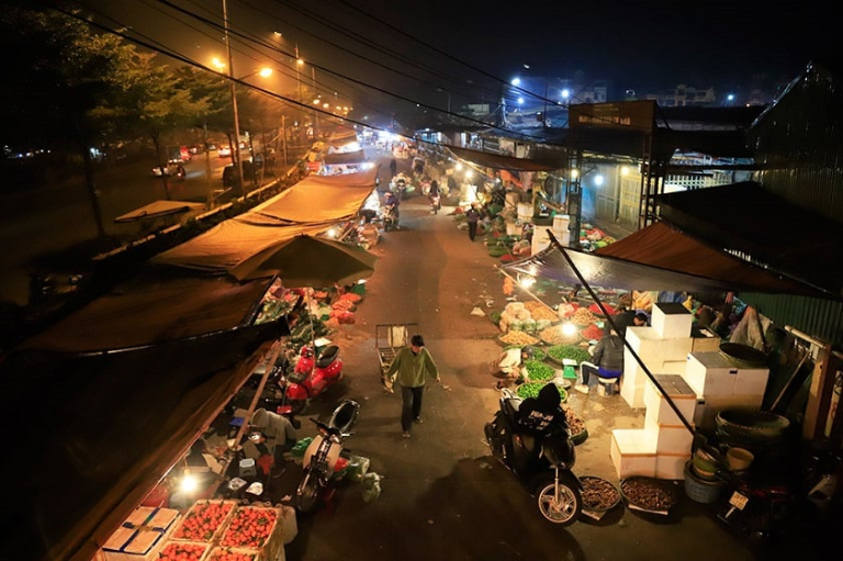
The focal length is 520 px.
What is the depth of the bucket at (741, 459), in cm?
632.4
